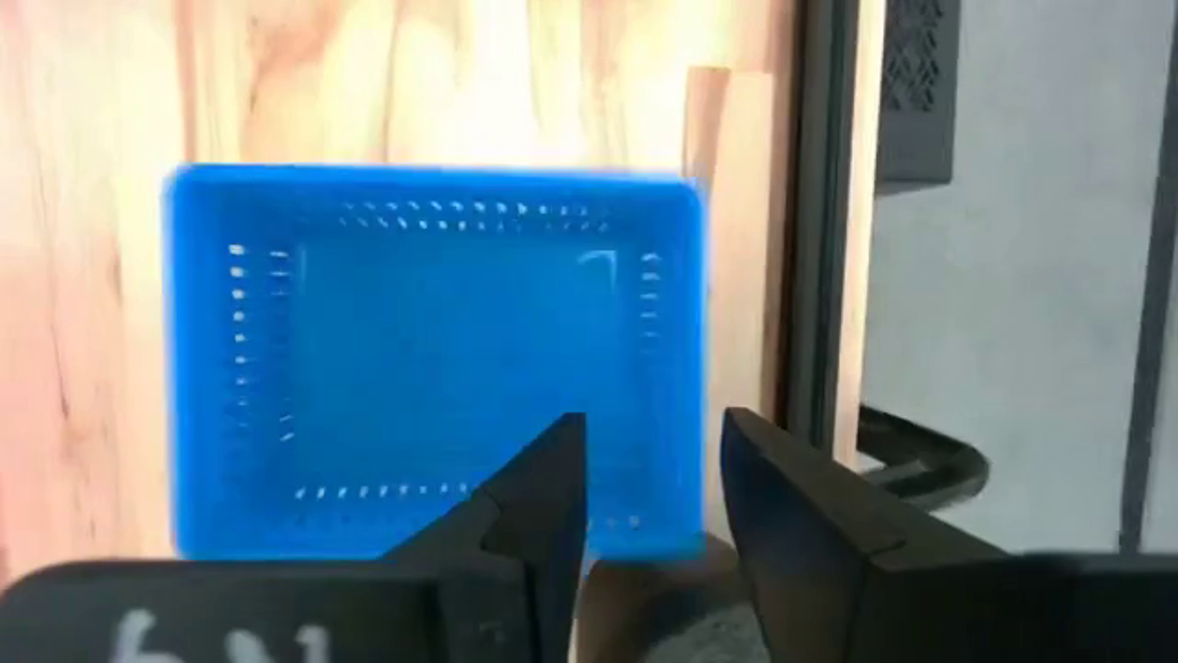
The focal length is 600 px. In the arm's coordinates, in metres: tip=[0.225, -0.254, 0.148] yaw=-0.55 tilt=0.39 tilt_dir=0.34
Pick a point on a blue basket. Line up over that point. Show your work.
Blue basket: at (418, 310)
Going straight down, the gripper lands at: (527, 358)
Error right in the picture ≈ -0.044 m
Error up in the picture ≈ 0.020 m
Picture right, in the arm's axes = (cos(yaw), sin(yaw)) = (cos(-0.55), sin(-0.55)) = (0.853, -0.523)
Picture up, in the arm's axes = (-sin(yaw), cos(yaw)) = (0.523, 0.853)
Move = error right × picture right + error up × picture up = -0.044 × (0.853, -0.523) + 0.020 × (0.523, 0.853) = (-0.027, 0.040) m
New position = tip + move = (0.225, -0.254) + (-0.027, 0.040) = (0.198, -0.214) m
Distance to move = √((-0.027)² + 0.040²) = 0.048 m
Lined up already (within 0.02 m)? 0.048 ≥ 0.02, so no
